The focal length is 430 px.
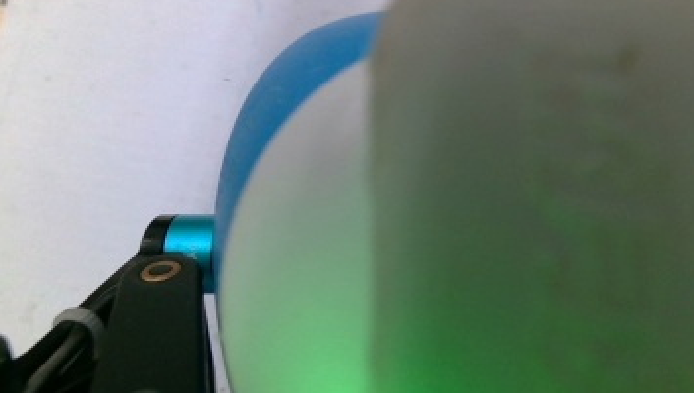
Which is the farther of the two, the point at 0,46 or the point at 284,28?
the point at 0,46

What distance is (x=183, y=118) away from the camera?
31.3 cm

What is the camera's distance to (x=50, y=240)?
0.318 m

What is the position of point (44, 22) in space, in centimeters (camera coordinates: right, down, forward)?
(-23.5, -13.5, 33.0)

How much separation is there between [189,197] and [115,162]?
0.065 m

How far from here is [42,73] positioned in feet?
1.073

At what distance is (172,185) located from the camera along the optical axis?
31.1cm

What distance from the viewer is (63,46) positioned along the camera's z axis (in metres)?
0.327

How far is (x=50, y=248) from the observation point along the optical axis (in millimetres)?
317

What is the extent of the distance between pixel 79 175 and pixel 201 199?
0.097 metres

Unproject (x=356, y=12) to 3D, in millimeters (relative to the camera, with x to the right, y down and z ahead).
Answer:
(7, -132, 305)

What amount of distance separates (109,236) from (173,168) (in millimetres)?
70

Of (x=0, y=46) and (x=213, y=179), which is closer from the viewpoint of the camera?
(x=213, y=179)

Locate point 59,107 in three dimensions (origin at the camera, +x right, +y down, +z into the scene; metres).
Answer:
(-0.218, -0.068, 0.324)

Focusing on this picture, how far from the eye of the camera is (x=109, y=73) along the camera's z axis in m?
0.322

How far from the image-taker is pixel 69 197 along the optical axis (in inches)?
12.54

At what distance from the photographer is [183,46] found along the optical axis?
1.041 ft

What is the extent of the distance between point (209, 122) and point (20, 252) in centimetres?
17.2

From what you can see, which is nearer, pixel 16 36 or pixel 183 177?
pixel 183 177

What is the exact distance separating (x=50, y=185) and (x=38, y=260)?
5.6 centimetres

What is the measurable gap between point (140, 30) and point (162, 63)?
0.106 feet
